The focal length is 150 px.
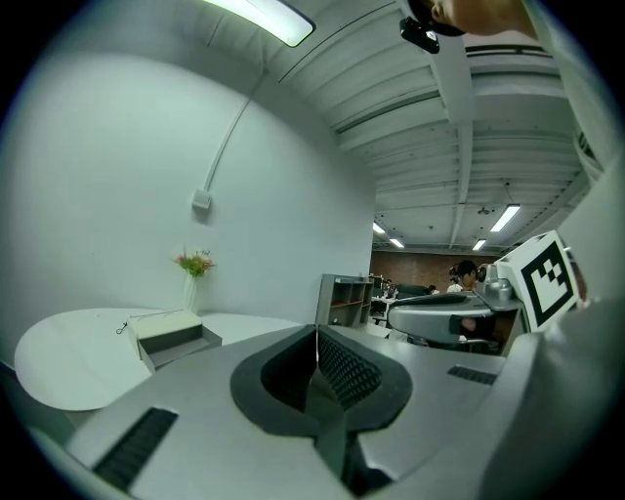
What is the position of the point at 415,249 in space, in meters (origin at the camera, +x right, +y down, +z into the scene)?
(3.151, -0.084, 4.101)

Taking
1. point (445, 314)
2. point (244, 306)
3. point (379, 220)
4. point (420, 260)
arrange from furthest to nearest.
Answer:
point (420, 260) > point (379, 220) > point (244, 306) > point (445, 314)

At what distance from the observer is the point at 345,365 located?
0.070 metres

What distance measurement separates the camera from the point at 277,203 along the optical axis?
38.12 inches

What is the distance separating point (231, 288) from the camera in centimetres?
78.8

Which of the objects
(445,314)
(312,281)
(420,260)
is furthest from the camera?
(420,260)

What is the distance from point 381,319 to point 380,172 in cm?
260.9

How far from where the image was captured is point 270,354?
0.066m

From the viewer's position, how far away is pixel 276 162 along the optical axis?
932mm

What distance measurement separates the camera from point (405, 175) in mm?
1792

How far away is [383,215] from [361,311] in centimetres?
231.0

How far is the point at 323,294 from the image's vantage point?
4.177 feet

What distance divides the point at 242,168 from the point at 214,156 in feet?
0.593

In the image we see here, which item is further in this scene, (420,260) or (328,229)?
(420,260)

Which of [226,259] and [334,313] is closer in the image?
[226,259]

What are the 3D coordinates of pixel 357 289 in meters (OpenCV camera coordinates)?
(0.493, 0.429, 1.623)

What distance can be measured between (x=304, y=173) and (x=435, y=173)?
6.068ft

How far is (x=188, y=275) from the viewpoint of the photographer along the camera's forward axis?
0.559m

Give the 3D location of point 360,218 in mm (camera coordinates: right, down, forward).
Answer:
(566, -418, 1743)

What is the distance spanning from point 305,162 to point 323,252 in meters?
0.787

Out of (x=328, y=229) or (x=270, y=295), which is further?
(x=328, y=229)

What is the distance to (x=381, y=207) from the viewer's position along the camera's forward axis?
2.853 metres

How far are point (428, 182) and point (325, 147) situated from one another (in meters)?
1.667
